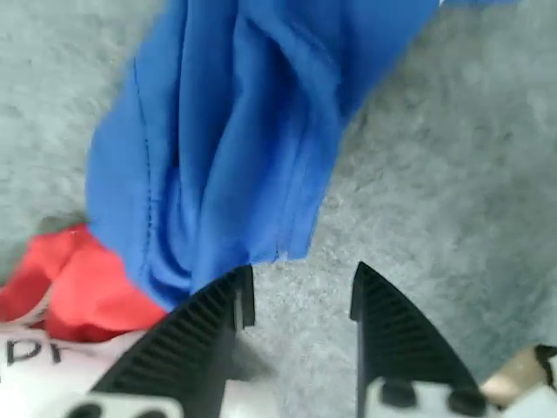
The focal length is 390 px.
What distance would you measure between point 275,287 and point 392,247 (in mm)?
62

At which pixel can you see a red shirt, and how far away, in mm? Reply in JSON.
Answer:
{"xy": [70, 288], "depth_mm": 174}

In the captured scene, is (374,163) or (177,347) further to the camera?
(374,163)

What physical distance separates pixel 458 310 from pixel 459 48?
124 mm

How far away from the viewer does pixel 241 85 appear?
0.550 ft

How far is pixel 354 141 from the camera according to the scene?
6.98 inches

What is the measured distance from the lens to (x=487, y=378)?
20.9cm

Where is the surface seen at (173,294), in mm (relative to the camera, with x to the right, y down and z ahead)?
(-46, 37, 173)

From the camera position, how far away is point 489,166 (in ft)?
0.577

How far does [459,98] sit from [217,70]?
104mm

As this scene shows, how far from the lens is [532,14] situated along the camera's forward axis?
15.6 centimetres

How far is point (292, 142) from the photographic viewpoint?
0.175 m

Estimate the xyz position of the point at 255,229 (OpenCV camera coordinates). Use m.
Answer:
(-0.010, 0.009, 0.179)

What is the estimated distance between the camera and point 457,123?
0.562 ft

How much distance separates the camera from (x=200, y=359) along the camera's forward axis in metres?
0.091

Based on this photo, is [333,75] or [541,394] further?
[541,394]

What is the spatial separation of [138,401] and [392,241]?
0.144 m

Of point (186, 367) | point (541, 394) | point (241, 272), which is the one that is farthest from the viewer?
point (541, 394)
